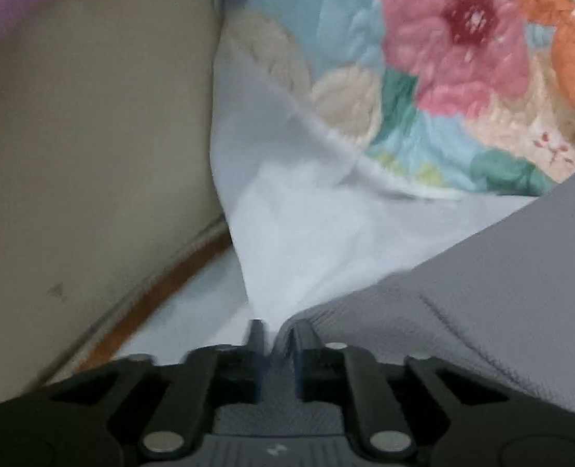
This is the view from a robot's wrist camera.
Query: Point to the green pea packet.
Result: I don't see a green pea packet.
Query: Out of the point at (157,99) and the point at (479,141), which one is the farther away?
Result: The point at (479,141)
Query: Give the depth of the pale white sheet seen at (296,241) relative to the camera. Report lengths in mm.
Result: 189mm
